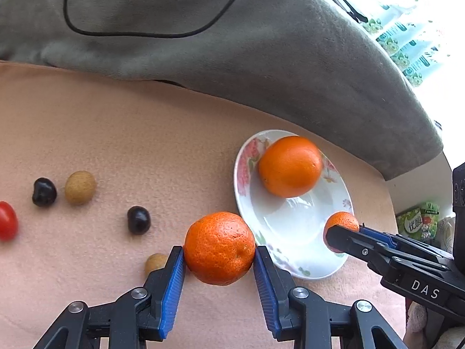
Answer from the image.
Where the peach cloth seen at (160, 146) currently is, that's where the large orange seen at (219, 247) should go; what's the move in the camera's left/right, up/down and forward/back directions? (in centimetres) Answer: 6.1 cm left, 7.5 cm up, 11.1 cm forward
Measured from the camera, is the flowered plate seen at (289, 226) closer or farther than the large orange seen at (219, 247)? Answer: farther
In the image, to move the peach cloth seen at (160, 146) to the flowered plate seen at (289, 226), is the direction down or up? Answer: down
